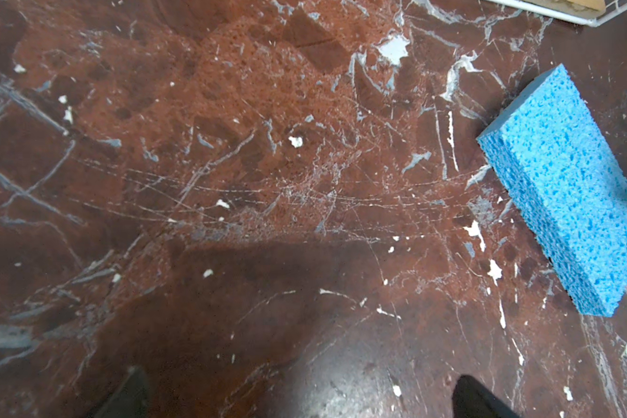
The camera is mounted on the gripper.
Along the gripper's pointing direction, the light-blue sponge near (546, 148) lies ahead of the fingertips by 4.4 in.
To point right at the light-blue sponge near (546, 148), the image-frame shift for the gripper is up.
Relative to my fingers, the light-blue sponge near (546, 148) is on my right.
